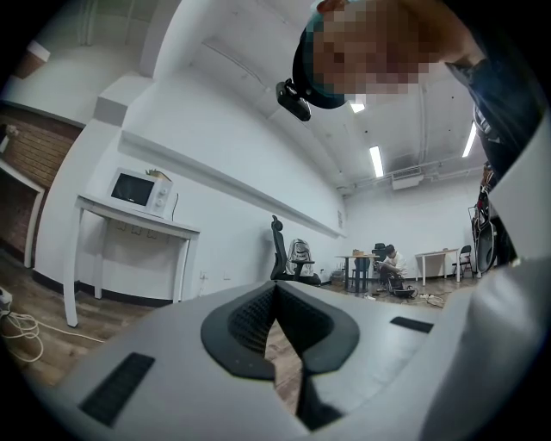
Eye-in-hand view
depth of pixel (x=223, y=234)
(in feet)
4.8
depth of pixel (x=360, y=220)
(in feet)
13.6
depth of pixel (x=369, y=222)
(in feet)
12.8
depth of pixel (x=331, y=135)
(in feet)
8.4
depth of pixel (x=318, y=261)
(in feet)
9.6
